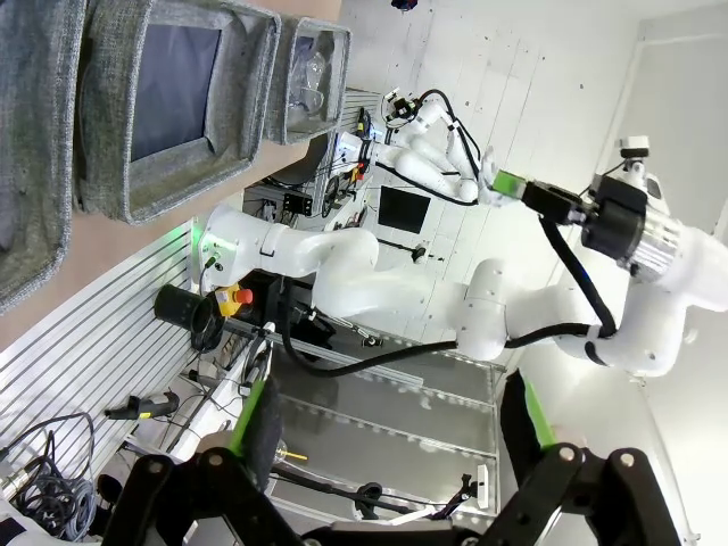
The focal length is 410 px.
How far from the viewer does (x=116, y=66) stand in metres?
0.250

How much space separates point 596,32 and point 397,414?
3.597 metres

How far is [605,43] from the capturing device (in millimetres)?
2582

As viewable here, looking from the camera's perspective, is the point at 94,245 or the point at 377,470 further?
the point at 377,470

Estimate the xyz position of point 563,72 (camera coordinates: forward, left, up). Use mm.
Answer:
(2800, -1583, 1685)

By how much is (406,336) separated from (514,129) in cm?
230.8

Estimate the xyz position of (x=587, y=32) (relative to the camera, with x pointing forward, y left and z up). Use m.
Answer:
(2.582, -1.772, 2.003)

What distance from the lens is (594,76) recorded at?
9.005 feet

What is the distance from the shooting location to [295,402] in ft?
10.329

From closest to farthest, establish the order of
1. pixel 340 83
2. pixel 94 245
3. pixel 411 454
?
pixel 94 245 < pixel 340 83 < pixel 411 454

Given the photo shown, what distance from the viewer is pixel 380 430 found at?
309.4 centimetres

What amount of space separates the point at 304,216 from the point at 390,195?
987 mm

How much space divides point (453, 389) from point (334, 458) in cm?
148.7

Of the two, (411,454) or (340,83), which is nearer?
(340,83)

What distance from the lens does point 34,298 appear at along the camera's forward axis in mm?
303

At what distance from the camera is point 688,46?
176.0 centimetres

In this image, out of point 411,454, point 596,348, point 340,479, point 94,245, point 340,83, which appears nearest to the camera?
point 94,245

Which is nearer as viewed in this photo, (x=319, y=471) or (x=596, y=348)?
(x=596, y=348)

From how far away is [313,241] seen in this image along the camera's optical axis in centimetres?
90.7

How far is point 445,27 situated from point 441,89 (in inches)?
20.78

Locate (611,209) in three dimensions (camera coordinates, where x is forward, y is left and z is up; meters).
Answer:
(0.396, -0.267, 0.077)

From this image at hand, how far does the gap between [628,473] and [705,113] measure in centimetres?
260.6

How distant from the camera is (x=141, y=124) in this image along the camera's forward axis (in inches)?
15.21
